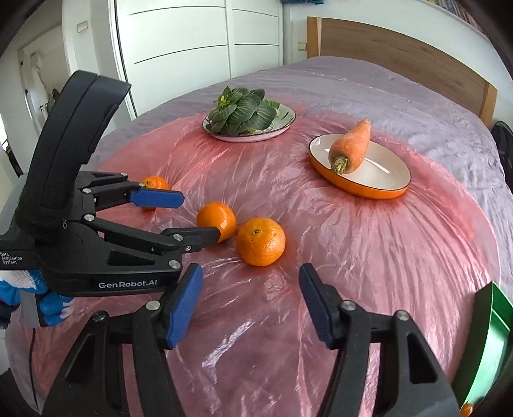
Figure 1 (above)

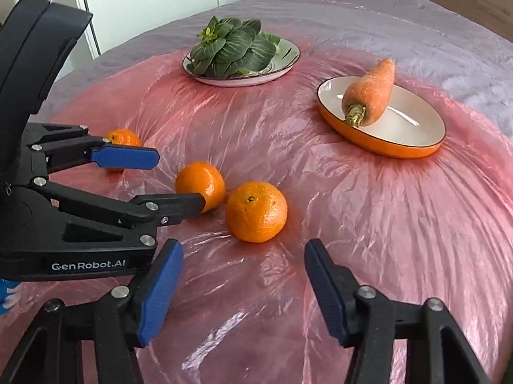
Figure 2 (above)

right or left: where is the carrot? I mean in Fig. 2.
right
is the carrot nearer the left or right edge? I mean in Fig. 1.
right
